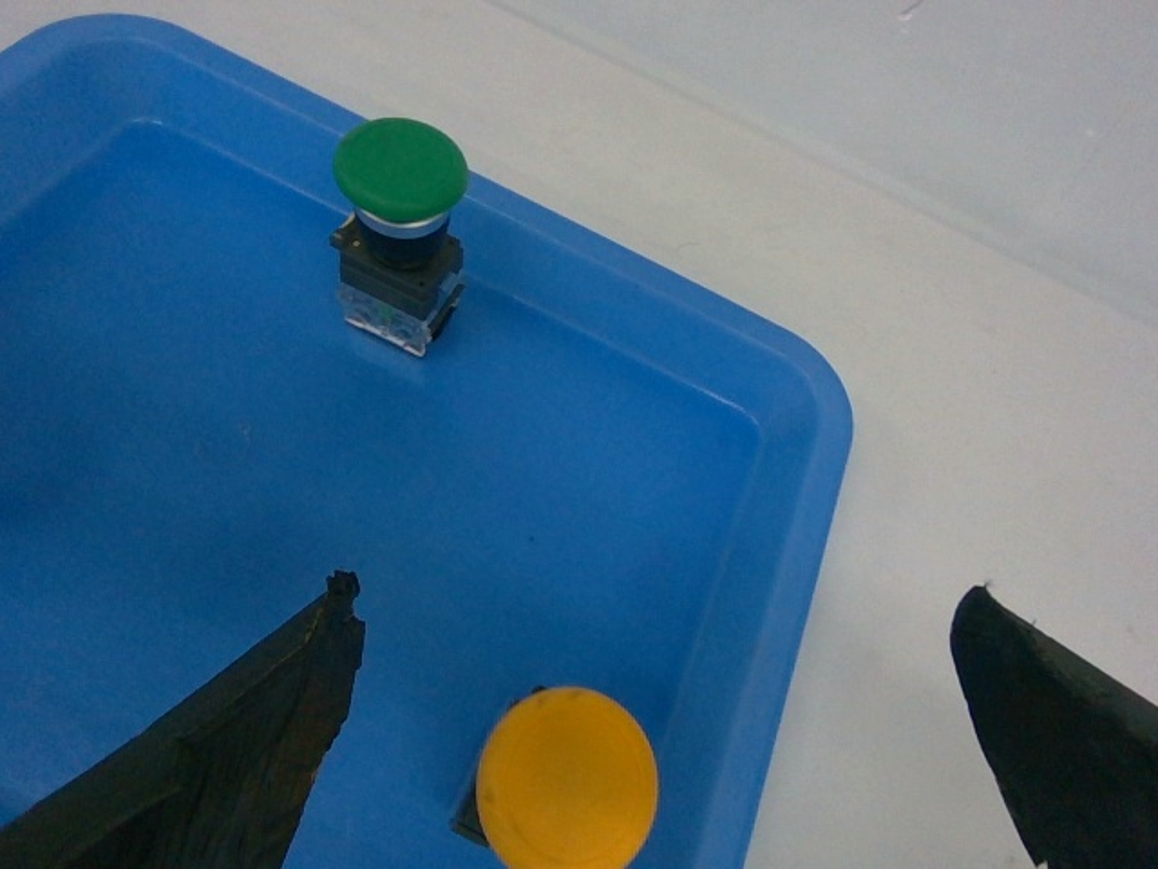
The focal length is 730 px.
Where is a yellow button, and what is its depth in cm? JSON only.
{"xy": [565, 781], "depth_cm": 15.0}
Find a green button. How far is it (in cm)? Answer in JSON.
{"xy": [400, 171], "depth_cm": 20.6}
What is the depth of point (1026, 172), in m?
0.37
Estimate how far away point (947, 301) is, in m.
0.36
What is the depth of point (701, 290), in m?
0.28
